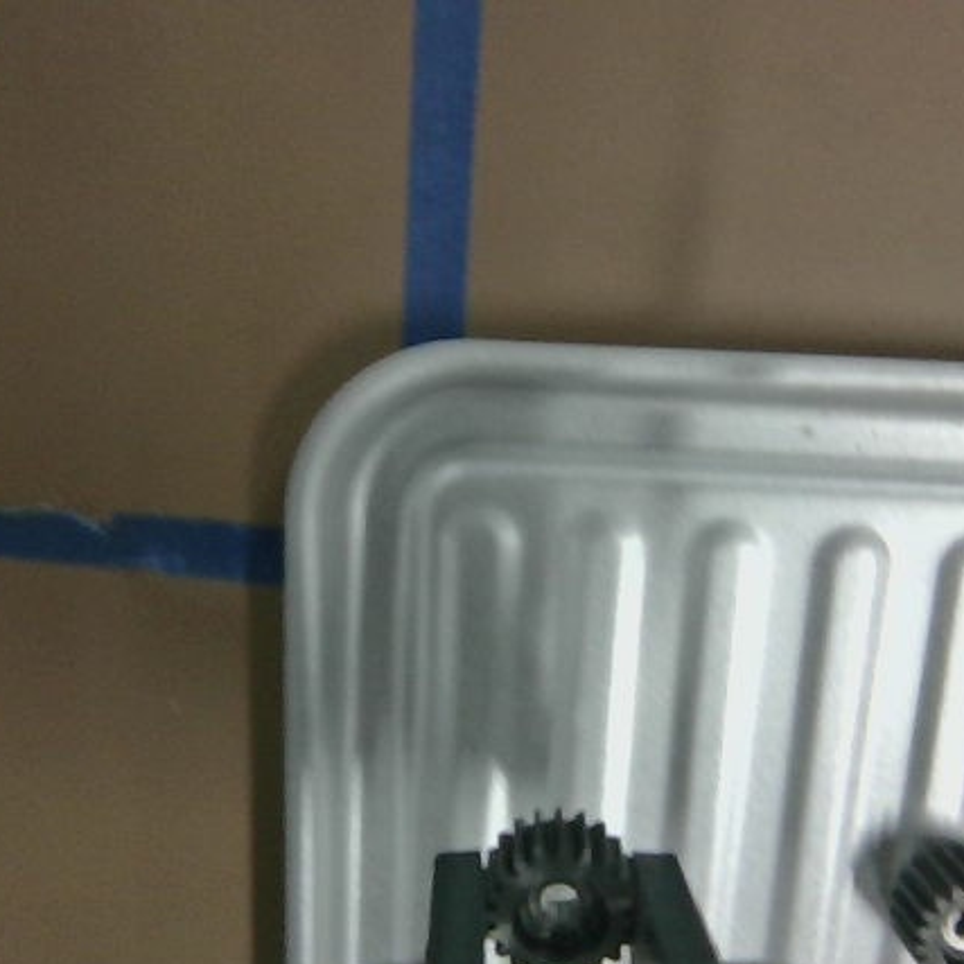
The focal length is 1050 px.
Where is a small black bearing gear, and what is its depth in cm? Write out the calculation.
Location: (561, 890)
Edges: (491, 902), (630, 891)
Apparent size = sqrt((630 - 491)^2 + (902 - 891)^2) = 139 px
Actual size: about 2.0 cm
Distance = focal length * actual size / apparent size = 1050 * 2.0 / 139 = 15.1 cm
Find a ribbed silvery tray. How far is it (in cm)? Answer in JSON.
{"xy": [768, 610], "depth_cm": 17.0}
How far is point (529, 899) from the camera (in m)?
0.150
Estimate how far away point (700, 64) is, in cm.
15.5
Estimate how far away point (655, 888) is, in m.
0.145
